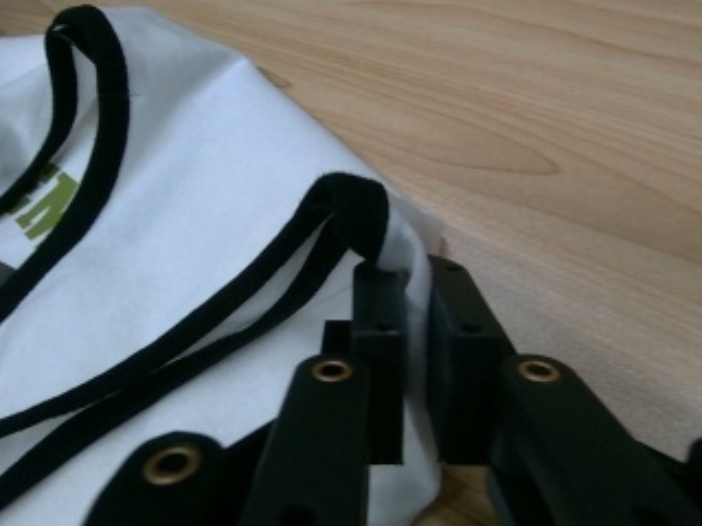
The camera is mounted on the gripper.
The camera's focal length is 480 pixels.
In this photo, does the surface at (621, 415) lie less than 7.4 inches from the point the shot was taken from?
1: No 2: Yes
2

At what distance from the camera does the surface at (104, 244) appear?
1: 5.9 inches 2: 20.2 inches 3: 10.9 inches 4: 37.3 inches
1

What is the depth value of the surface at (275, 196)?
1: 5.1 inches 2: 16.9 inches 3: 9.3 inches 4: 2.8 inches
1

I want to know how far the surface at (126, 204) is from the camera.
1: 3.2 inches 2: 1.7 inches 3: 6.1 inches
3

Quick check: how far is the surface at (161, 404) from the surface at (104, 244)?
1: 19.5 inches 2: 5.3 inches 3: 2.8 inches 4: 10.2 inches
3

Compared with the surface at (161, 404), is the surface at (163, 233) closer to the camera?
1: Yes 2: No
2

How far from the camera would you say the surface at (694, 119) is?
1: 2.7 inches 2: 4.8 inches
2

